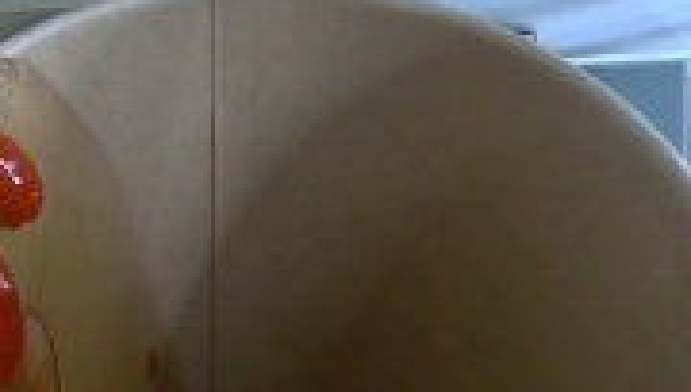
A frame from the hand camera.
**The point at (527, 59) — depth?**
3.8 inches

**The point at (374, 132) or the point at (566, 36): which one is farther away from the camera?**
The point at (566, 36)

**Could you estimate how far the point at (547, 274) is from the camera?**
4.0 inches

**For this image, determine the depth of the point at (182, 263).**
4.9 inches

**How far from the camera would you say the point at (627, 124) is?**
3.6 inches

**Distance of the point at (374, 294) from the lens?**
5.2 inches

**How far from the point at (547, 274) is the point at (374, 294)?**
1.4 inches

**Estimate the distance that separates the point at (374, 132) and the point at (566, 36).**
75.6 inches

